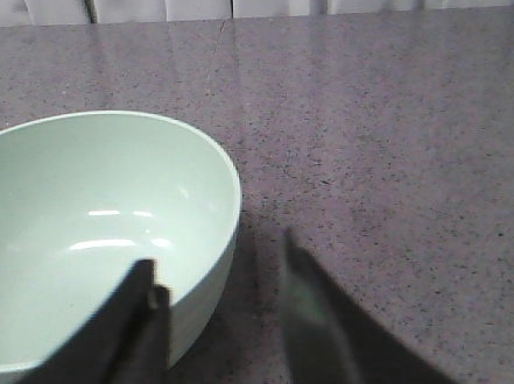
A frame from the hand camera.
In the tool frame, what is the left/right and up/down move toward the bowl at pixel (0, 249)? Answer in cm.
left 14.1; down 12.7
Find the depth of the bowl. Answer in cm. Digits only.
37.4
